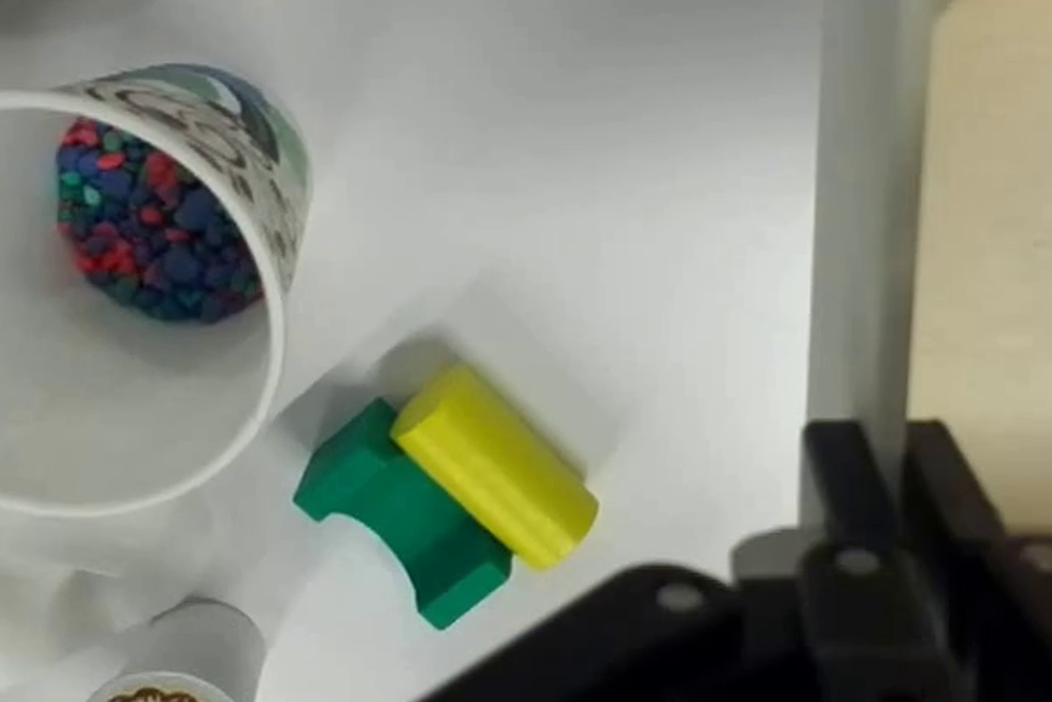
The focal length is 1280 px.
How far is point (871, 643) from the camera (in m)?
0.107
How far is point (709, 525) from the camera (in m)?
0.404
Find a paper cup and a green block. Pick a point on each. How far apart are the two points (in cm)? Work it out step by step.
Paper cup: pixel (58, 403), depth ≈ 29.0 cm
Green block: pixel (368, 486), depth ≈ 36.7 cm
Gap across the image ≈ 6.0 cm
Depth gap = 36.7 - 29.0 = 7.7 cm
Total distance = √(gap across the image² + depth gap²) = √(6.0² + 7.7²) = 9.8 cm
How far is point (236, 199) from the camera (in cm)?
23.9
